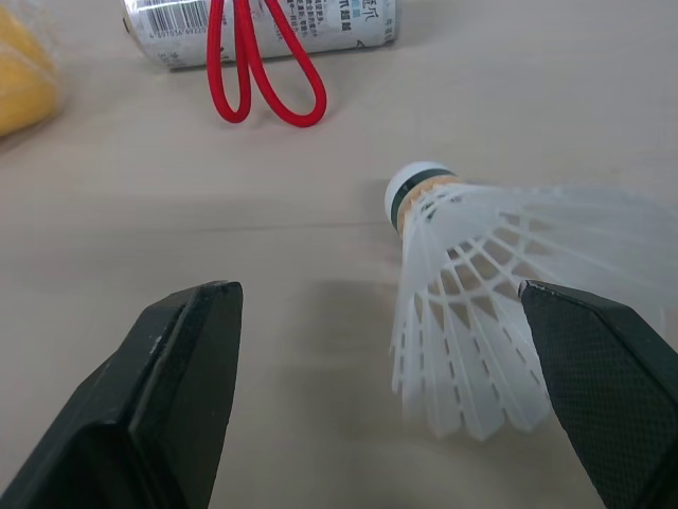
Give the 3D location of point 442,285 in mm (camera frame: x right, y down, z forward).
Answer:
(30, 9, 122)

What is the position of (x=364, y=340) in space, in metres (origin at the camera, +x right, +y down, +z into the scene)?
(0.007, 0.023, 0.112)

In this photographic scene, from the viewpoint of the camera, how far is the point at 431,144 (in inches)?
6.53

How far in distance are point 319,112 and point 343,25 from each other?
0.062 metres

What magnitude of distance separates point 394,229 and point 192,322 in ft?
0.276

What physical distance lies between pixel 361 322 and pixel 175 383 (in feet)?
0.208

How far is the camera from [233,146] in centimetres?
18.1

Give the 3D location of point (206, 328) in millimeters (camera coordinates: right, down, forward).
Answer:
(-23, 13, 72)

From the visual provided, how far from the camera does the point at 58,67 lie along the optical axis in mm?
205

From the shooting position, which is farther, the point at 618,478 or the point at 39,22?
the point at 39,22

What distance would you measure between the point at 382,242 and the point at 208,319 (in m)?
0.074

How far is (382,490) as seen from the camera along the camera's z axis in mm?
84

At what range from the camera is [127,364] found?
6.0cm

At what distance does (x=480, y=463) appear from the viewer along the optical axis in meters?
0.085

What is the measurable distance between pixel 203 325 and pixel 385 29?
0.202m

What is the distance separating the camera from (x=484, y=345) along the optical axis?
10.8 cm

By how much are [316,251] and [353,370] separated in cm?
4.4

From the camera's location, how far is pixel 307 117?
18.4 cm

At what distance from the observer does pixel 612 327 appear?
0.223ft

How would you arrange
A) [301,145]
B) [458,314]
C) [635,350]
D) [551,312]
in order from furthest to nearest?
[301,145], [458,314], [551,312], [635,350]

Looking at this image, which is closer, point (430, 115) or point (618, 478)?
point (618, 478)

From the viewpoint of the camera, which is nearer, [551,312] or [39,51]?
[551,312]

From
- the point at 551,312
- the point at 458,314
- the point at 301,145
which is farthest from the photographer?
the point at 301,145
